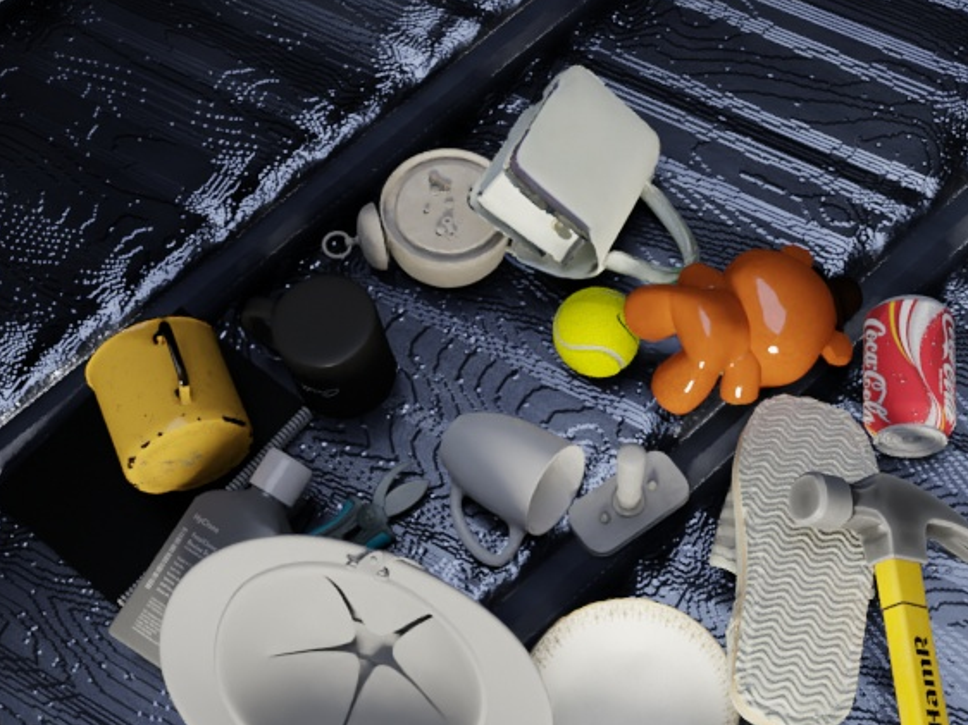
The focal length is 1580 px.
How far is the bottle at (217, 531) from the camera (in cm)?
113.0
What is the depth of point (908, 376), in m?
1.104
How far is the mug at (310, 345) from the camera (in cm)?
118.7
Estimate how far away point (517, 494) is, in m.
1.107
